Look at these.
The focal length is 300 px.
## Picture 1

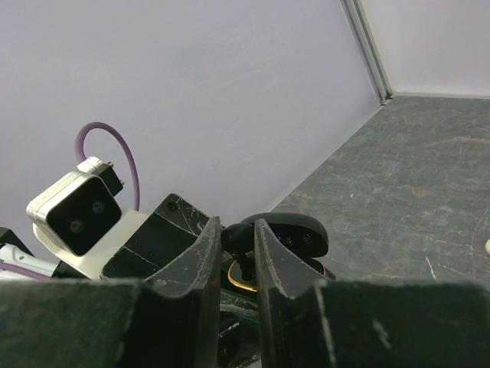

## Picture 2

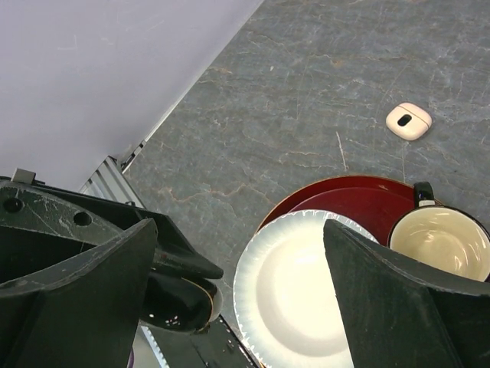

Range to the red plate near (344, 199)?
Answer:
0.424 metres.
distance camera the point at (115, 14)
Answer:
0.561 metres.
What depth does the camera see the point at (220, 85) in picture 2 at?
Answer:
0.630 metres.
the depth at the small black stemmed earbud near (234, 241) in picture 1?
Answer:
0.149 metres.
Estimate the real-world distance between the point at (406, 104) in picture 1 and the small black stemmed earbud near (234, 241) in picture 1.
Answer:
0.749 metres.
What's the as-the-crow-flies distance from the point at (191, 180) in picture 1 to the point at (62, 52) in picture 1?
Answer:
0.352 metres.
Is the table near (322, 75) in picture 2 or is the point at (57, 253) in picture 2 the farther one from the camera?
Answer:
The table near (322, 75) in picture 2.
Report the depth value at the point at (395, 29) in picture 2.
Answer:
0.485 metres.
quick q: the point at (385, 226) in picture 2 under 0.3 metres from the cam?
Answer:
No.
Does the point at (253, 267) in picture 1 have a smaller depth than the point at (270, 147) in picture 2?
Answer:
Yes.
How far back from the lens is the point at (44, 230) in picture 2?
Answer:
0.156 metres.
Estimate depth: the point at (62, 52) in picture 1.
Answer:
0.532 metres.
